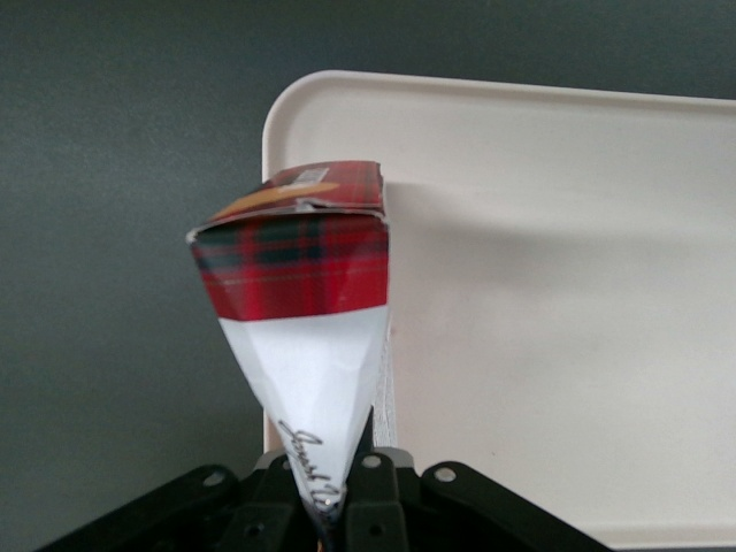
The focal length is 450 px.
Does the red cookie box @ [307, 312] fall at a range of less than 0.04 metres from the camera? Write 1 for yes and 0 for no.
0

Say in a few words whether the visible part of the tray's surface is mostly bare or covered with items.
Mostly bare

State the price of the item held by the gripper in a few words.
Can't tell from the photo

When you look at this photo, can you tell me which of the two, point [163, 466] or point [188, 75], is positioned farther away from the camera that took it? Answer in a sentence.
In this photo, of point [163, 466] and point [188, 75], the more distant one is point [163, 466].

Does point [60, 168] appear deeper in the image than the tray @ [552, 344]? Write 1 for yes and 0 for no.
0

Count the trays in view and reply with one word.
One

